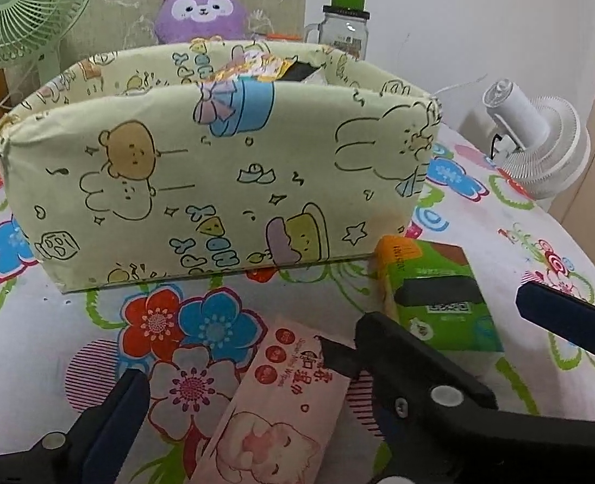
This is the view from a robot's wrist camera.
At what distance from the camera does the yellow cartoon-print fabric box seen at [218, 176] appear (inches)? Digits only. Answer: 5.0
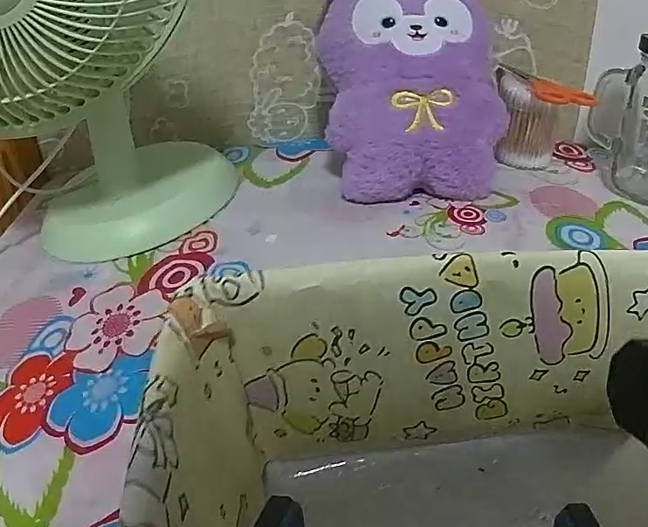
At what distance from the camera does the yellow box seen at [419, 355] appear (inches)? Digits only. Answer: 7.1
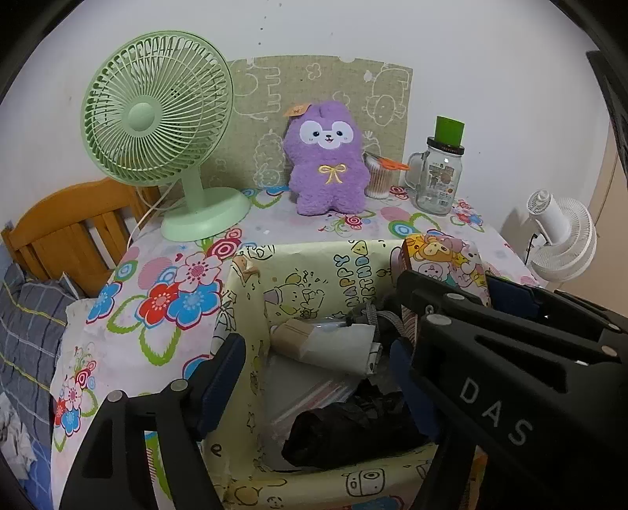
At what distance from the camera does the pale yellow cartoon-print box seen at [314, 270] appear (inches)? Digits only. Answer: 7.0
